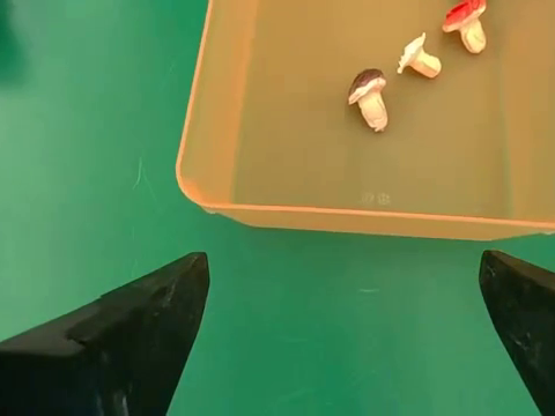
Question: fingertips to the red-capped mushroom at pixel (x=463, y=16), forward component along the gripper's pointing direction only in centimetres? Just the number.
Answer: 17.8

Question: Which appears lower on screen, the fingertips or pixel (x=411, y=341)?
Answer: Pixel (x=411, y=341)

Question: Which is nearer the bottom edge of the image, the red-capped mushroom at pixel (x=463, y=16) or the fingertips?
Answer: The fingertips

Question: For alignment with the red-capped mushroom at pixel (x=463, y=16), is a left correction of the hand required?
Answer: No

